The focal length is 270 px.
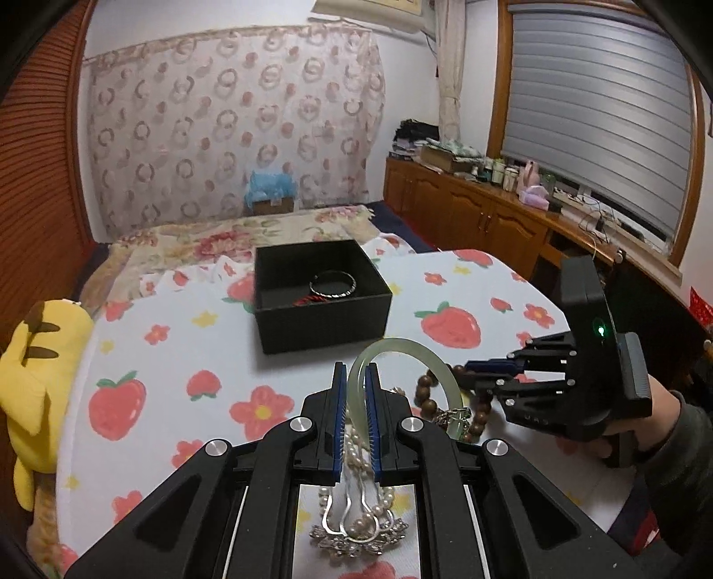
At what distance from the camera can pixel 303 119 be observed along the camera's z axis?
5.493 feet

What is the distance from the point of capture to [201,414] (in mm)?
194

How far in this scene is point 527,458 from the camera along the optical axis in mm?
178

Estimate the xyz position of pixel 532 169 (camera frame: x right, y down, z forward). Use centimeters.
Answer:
(103.4, -78.4, 122.3)

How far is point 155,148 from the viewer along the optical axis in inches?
51.05

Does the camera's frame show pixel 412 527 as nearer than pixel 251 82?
Yes

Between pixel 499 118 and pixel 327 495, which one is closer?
pixel 327 495

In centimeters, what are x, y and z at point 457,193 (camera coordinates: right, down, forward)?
(63.6, -68.5, 154.3)

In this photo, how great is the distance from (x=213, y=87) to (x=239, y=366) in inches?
80.20

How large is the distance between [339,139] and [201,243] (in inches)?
55.00

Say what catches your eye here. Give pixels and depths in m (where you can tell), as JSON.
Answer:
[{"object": "pale green jade bangle", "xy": [402, 347]}, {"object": "silver hairpin", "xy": [357, 537], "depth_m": 0.129}, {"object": "black open box", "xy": [319, 293], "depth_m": 0.327}, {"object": "yellow plush toy", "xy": [35, 374]}, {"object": "bed", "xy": [223, 236], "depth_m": 1.115}]

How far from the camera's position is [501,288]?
1.297ft

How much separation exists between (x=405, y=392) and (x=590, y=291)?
175 mm

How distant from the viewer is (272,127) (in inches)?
64.41

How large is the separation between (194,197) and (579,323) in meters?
2.177

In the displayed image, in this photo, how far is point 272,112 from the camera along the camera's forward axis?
1.558m

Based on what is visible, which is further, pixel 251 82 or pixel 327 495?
pixel 251 82

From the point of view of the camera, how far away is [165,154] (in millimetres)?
1363
